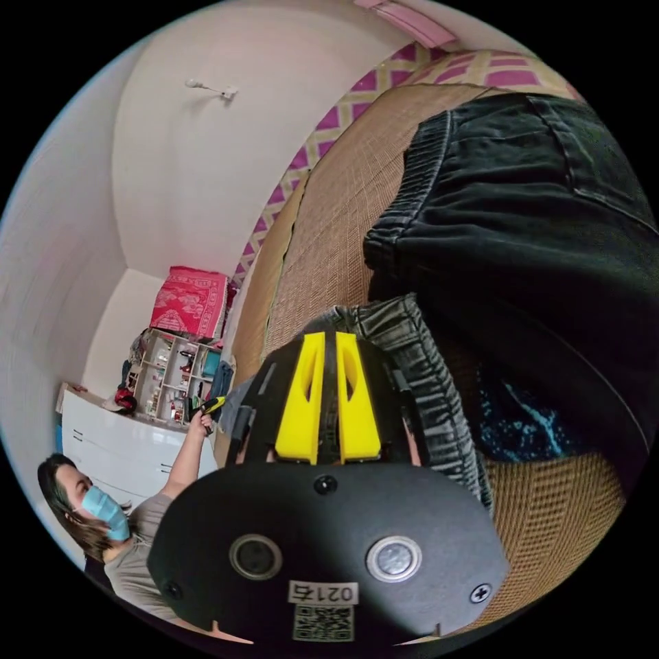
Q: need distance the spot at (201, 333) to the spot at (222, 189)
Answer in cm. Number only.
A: 203.2
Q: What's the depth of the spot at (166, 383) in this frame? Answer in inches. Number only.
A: 94.7
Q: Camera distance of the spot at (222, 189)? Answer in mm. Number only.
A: 1610
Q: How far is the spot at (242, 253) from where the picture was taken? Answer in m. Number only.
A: 2.538
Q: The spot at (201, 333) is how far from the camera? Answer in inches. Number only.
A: 102.2
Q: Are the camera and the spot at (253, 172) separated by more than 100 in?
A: No
